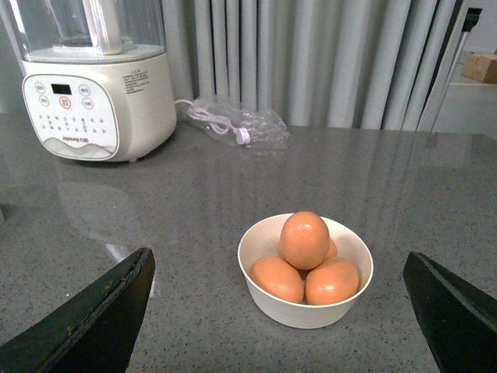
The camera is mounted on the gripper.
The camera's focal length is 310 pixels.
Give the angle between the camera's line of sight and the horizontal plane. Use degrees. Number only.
31
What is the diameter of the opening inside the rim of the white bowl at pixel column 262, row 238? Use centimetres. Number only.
11
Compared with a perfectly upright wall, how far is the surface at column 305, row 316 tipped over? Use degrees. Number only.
15
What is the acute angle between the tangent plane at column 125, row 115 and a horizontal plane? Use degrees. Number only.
88
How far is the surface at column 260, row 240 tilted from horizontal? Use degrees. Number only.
65
